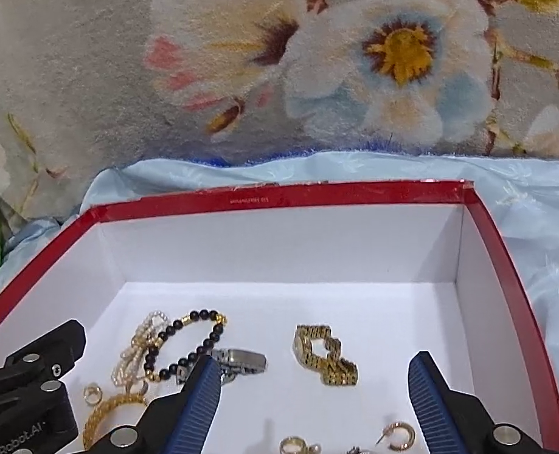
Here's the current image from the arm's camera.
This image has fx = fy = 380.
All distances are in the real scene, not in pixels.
The spot at (410,36) lies at a distance from the spot at (504,90) of about 119 millimeters.
The range from the camera to the spot at (172,201) is 301 millimeters.
The Euclidean distance from the spot at (154,45) to the spot at (295,405) measures 357 millimeters.
Relative to the camera, the spot at (295,405) sits at a depth of 211 millimeters.
Out of the spot at (283,247) and the spot at (494,163), the one further from the camera is the spot at (494,163).
The spot at (410,36) appears at a camera distance of 309 millimeters.
